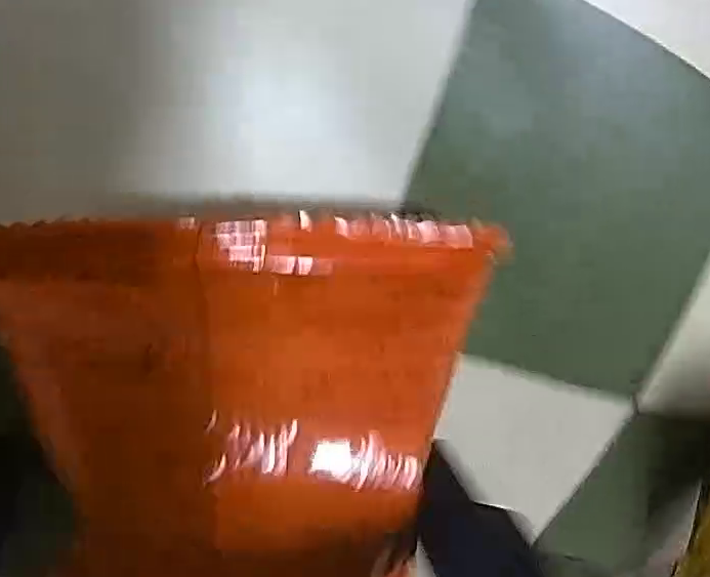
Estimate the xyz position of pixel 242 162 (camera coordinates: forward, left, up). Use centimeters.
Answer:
(9.0, 1.6, 1.8)

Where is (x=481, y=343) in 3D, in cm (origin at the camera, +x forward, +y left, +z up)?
(11.9, -2.4, -1.0)

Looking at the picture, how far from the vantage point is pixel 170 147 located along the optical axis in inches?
3.39

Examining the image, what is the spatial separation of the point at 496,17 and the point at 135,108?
0.190ft

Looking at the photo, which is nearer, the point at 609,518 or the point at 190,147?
the point at 190,147

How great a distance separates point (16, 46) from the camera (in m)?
0.074

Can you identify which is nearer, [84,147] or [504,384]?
[84,147]

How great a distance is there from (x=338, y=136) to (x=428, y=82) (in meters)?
0.017

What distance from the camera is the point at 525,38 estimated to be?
9.6 cm

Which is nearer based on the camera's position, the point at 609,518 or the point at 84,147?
the point at 84,147

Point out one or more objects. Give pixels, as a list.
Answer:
- orange snack packet (234, 402)

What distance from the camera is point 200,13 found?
0.260 feet

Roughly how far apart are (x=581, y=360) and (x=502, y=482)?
32mm

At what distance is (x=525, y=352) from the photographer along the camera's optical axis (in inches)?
4.85

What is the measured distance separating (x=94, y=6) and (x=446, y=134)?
0.057 metres

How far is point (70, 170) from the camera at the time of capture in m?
0.084

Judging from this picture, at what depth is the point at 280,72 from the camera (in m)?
0.086

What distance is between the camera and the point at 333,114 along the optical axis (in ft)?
0.300
